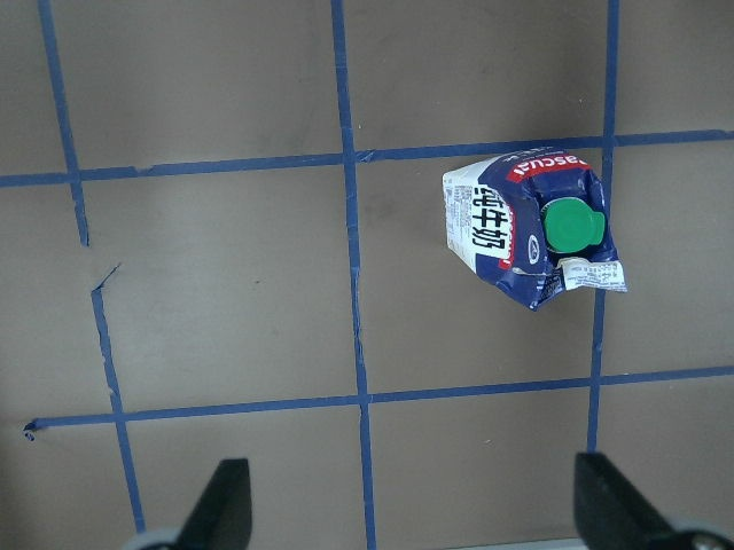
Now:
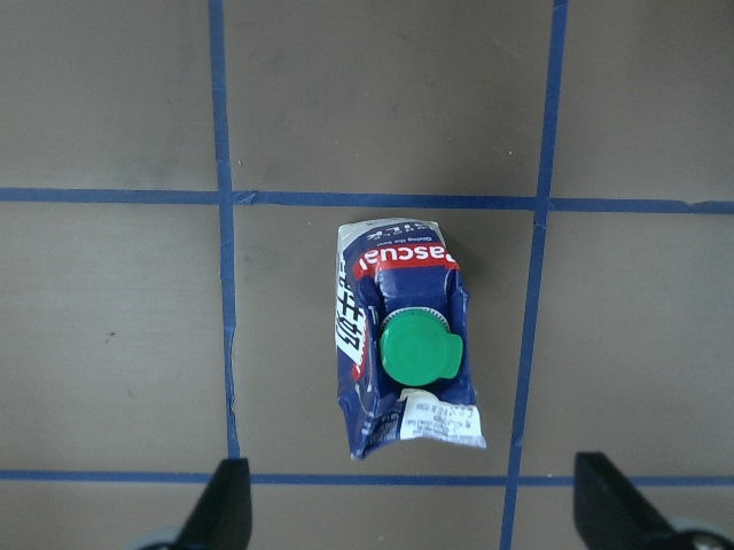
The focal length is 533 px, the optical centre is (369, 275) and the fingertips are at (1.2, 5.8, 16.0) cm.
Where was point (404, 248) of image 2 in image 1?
[546, 158]
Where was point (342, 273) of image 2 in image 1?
[477, 195]
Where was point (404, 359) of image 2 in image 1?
[563, 233]
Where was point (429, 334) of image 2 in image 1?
[580, 213]
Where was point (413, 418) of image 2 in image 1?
[572, 276]
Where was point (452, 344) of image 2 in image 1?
[597, 218]
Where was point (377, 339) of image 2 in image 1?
[542, 221]
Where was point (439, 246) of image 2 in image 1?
[571, 156]
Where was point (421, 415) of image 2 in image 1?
[577, 273]
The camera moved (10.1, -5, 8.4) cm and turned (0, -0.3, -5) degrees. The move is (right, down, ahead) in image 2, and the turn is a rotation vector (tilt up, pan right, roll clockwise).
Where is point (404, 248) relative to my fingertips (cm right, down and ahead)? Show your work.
In image 1: (546, 158)
Lens distortion: small
Without the rotation = (546, 158) rotated by (0, 0.3, 5) degrees = (559, 174)
Disparity in x = 559 - 404 = 155 px
Pixels from centre = 559 - 369 = 190 px
Depth = (focal length * move right - pixels from centre * move ahead) / disparity = (533 * 10.1 - 190 * 8.4) / 155 = (5383.3 - 1596) / 155 = 3787.3 / 155 = 24.4 cm
Right of the camera = (x - centre x) * depth / focal length = (404 - 369) * 24.4 / 533 = 1.6 cm
Down from the camera = (y - centre y) * depth / focal length = (248 - 275) * 24.4 / 533 = -1.2 cm
Offset = (right, down, depth) - fingertips = (1.6, -1.2, 24.4) - (1.2, 5.8, 16.0) = (0.4, -7.0, 8.4) cm
If I closed now, would that point be between the fingertips? no
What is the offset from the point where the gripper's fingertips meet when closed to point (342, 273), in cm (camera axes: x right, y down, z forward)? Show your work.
In image 1: (477, 195)
Lens distortion: small
Without the rotation = (477, 195) rotated by (0, 0.3, 5) degrees = (486, 205)
Disparity in x = 486 - 342 = 144 px
Pixels from centre = 486 - 369 = 117 px
Depth = (focal length * move right - pixels from centre * move ahead) / disparity = (533 * 10.1 - 117 * 8.4) / 144 = (5383.3 - 982.8) / 144 = 4400.5 / 144 = 30.6 cm
Right of the camera = (x - centre x) * depth / focal length = (342 - 369) * 30.6 / 533 = -1.6 cm
Down from the camera = (y - centre y) * depth / focal length = (273 - 275) * 30.6 / 533 = -0.1 cm
Offset = (right, down, depth) - fingertips = (-1.6, -0.1, 30.6) - (1.2, 5.8, 16.0) = (-2.8, -5.9, 14.6) cm
If I closed now, would that point be between the fingertips? no
